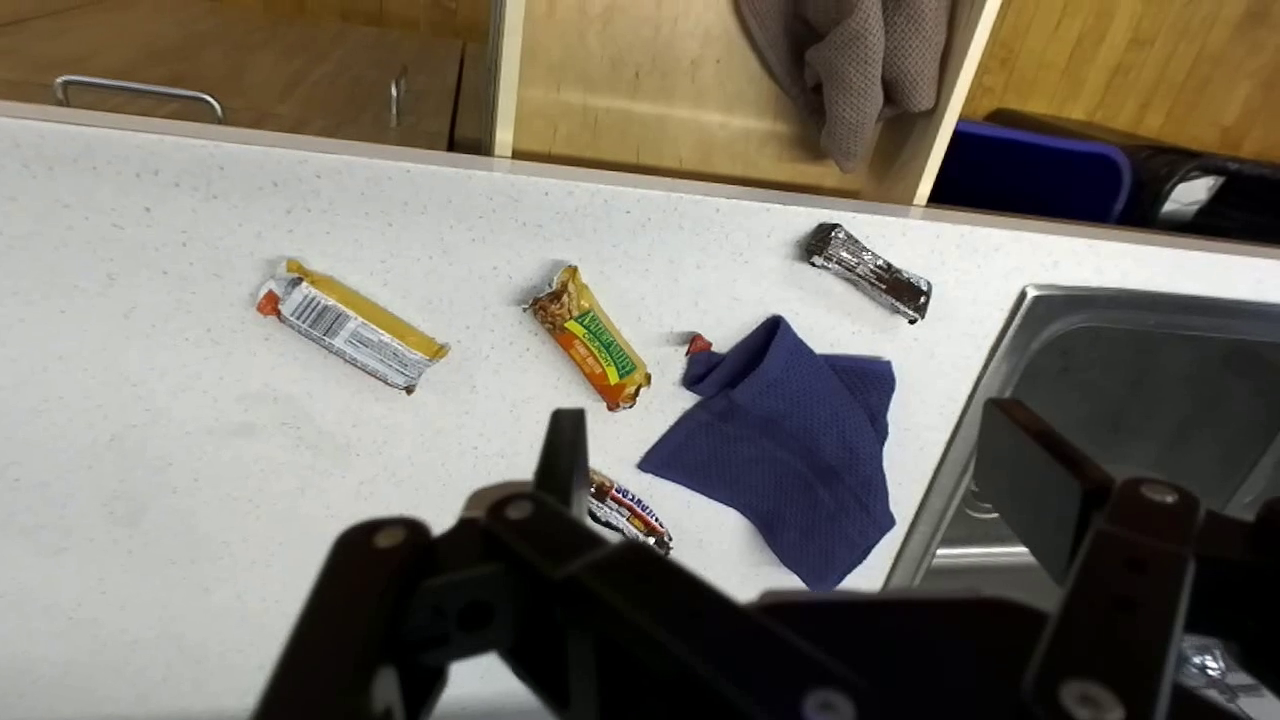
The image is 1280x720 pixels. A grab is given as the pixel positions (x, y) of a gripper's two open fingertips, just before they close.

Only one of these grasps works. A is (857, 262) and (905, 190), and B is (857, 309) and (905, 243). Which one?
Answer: B

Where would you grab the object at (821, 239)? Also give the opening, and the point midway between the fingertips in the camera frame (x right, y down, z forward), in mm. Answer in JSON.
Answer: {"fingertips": [[848, 293], [888, 243]], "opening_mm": 49, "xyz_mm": [173, -65, 570]}

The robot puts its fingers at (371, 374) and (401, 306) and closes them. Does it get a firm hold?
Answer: Yes

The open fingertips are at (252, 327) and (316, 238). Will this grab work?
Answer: No

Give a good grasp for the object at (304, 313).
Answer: [[327, 364], [387, 279]]

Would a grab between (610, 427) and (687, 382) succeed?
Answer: No

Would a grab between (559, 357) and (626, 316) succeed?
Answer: Yes

